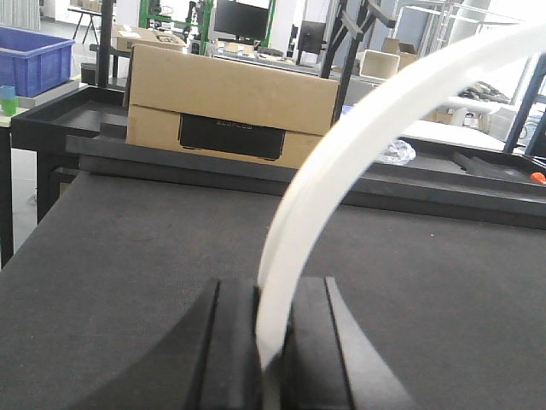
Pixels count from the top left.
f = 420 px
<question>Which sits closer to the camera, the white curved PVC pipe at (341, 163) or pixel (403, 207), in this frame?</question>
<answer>white curved PVC pipe at (341, 163)</answer>
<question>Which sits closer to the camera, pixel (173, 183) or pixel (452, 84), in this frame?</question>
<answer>pixel (452, 84)</answer>
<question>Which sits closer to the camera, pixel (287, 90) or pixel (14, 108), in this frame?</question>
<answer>pixel (287, 90)</answer>
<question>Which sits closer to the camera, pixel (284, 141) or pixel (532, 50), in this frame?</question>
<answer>pixel (532, 50)</answer>
